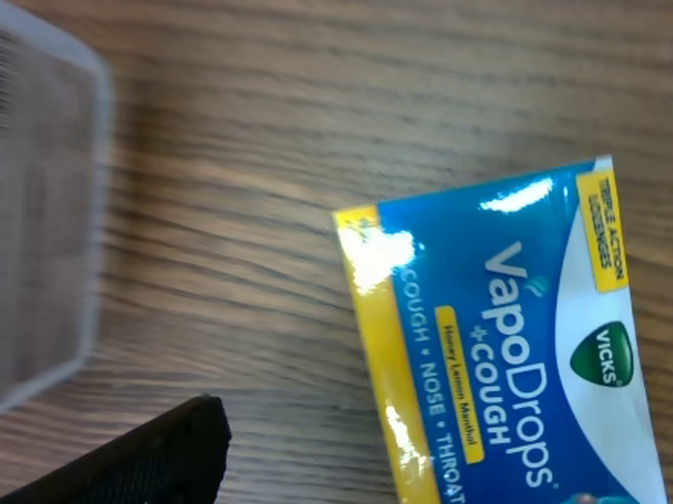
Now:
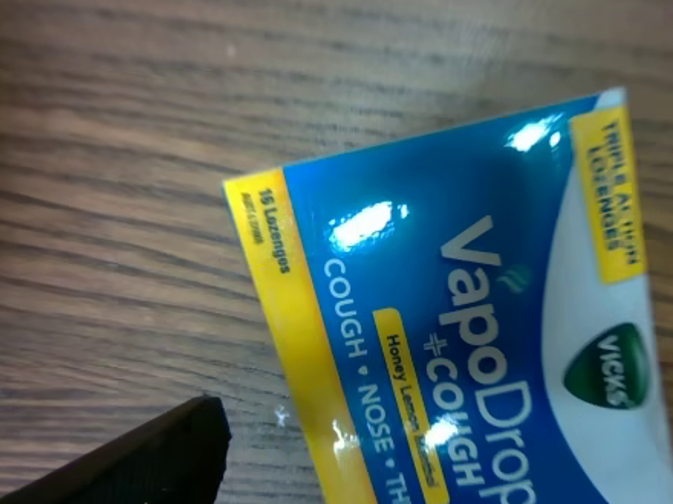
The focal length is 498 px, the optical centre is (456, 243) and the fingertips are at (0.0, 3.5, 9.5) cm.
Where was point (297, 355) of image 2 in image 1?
[378, 338]
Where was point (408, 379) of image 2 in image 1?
[458, 359]
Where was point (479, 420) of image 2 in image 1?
[508, 392]
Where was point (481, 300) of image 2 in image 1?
[512, 301]
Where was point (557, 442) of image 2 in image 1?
[565, 411]
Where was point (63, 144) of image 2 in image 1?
[201, 184]
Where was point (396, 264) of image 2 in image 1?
[453, 274]
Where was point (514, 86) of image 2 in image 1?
[534, 152]
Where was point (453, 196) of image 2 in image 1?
[494, 228]
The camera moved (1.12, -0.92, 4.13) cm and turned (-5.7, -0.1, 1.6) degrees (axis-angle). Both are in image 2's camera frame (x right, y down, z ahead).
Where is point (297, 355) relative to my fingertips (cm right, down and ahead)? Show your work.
In image 1: (378, 338)
Lens distortion: small
Corrected for the turn = (378, 338) rotated by (5.7, 0.1, -1.6) degrees = (382, 290)
Parallax in x = 382 − 297 = 85 px
Pixels from centre = 382 − 456 = -74 px
Depth = (focal length × move right − pixels from centre × move ahead) ÷ parallax = (498 × 1.12 − (-74) × 4.13) ÷ 85 = (557.76 − (-305.62)) ÷ 85 = 863.38 ÷ 85 = 10.2 cm
Right of the camera = (x − centre x) × depth ÷ focal length = (297 − 456) × 10.2 ÷ 498 = -3.3 cm
Down from the camera = (y − centre y) × depth ÷ focal length = (355 − 243) × 10.2 ÷ 498 = 2.3 cm
Offset = (right, down, depth) − fingertips = (-3.3, 2.3, 10.2) − (0.0, 3.5, 9.5) = (-3.3, -1.2, 0.7) cm
Would closing now pinch that exact spot? maybe
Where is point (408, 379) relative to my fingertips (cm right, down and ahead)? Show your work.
In image 1: (458, 359)
Lens distortion: small
Corrected for the turn = (458, 359) rotated by (5.7, 0.1, -1.6) degrees = (461, 308)
Parallax in y = 308 − 379 = -71 px
Pixels from centre = 308 − 243 = 65 px
Depth = (focal length × move down − pixels from centre × move ahead) ÷ parallax = (498 × (-0.92) − 65 × 4.13) ÷ (-71) = (-458.16 − 268.45) ÷ (-71) = -726.61 ÷ (-71) = 10.2 cm
Right of the camera = (x − centre x) × depth ÷ focal length = (408 − 456) × 10.2 ÷ 498 = -1.0 cm
Down from the camera = (y − centre y) × depth ÷ focal length = (379 − 243) × 10.2 ÷ 498 = 2.8 cm
Offset = (right, down, depth) − fingertips = (-1.0, 2.8, 10.2) − (0.0, 3.5, 9.5) = (-1.0, -0.7, 0.7) cm
Would closing now pinch that exact spot? maybe
